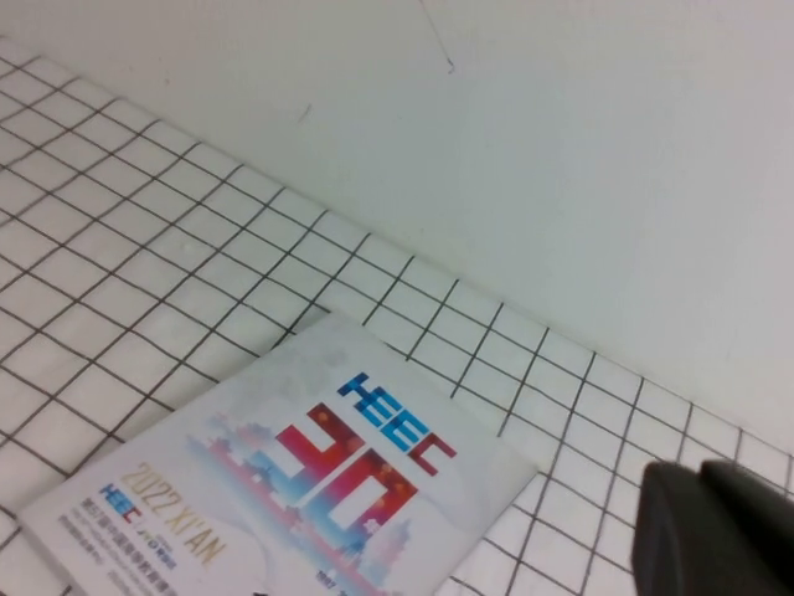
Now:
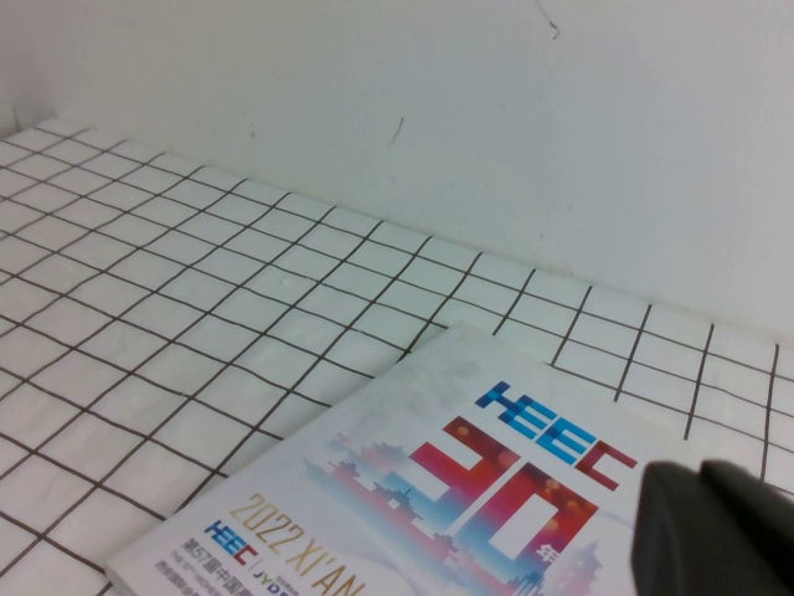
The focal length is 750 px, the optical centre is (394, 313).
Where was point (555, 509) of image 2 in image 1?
[384, 490]
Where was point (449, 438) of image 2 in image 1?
[311, 423]
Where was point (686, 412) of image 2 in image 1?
[506, 410]
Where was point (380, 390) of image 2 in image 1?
[259, 372]
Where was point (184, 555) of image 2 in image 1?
[82, 512]
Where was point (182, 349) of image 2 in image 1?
[86, 310]
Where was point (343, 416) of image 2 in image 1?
[224, 395]
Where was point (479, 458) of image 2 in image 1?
[332, 442]
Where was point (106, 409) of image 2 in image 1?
[16, 365]
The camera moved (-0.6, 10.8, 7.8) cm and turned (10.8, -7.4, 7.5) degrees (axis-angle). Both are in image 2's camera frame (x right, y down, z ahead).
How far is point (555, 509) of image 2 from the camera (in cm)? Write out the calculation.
Same point in image 1: (384, 490)
Lens distortion: small
With the camera's turn undone = (384, 490) rotated by (-10.8, 7.4, -7.5) degrees = (519, 643)
Parallax in y = 643 - 509 = 134 px
Pixels from centre = 643 - 313 = 330 px
Depth = (focal length * move down - pixels from centre * move ahead) / parallax = (750 * 10.8 - 330 * 7.8) / 134 = (8100 - 2574) / 134 = 5526 / 134 = 41.2 cm
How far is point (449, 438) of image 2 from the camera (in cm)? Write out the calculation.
Same point in image 1: (311, 423)
Lens distortion: small
With the camera's turn undone = (311, 423) rotated by (-10.8, 7.4, -7.5) degrees = (432, 576)
Parallax in y = 576 - 438 = 138 px
Pixels from centre = 576 - 313 = 263 px
Depth = (focal length * move down - pixels from centre * move ahead) / parallax = (750 * 10.8 - 263 * 7.8) / 138 = (8100 - 2051.4) / 138 = 6048.6 / 138 = 43.8 cm
